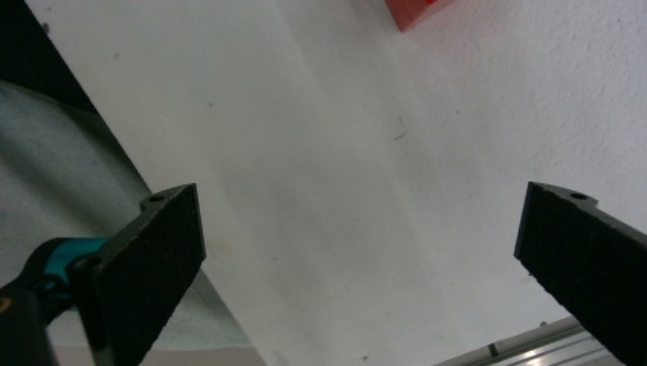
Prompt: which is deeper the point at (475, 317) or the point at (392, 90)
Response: The point at (475, 317).

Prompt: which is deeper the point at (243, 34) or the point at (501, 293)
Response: The point at (501, 293).

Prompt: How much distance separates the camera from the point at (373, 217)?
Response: 0.134 metres.

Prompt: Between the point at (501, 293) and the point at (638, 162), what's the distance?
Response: 0.073 metres.

